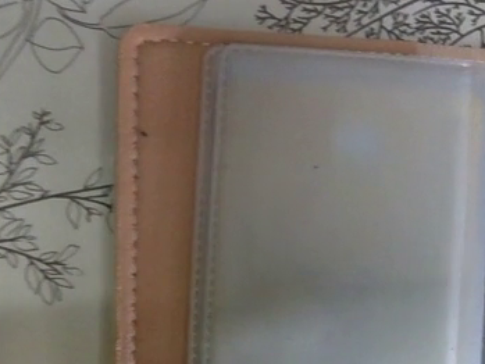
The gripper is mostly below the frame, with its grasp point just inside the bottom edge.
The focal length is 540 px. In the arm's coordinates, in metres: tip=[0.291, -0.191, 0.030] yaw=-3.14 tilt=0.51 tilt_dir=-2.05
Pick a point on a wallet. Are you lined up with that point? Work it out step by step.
Wallet: at (348, 214)
Where the gripper would land: (229, 330)
Gap right in the picture ≈ 0.023 m
Gap up in the picture ≈ 0.023 m
Picture right, in the arm's axes = (cos(yaw), sin(yaw)) = (cos(-3.14), sin(-3.14)) = (-1.000, -0.002)
Picture up, in the arm's axes = (-sin(yaw), cos(yaw)) = (0.002, -1.000)
Move = gap right × picture right + gap up × picture up = 0.023 × (-1.000, -0.002) + 0.023 × (0.002, -1.000) = (-0.023, -0.023) m
Target = tip + move = (0.291, -0.191) + (-0.023, -0.023) = (0.268, -0.214) m
Distance to move = √((-0.023)² + (-0.023)²) = 0.033 m
Lined up (within 0.02 m)? 0.033 ≥ 0.02, so no
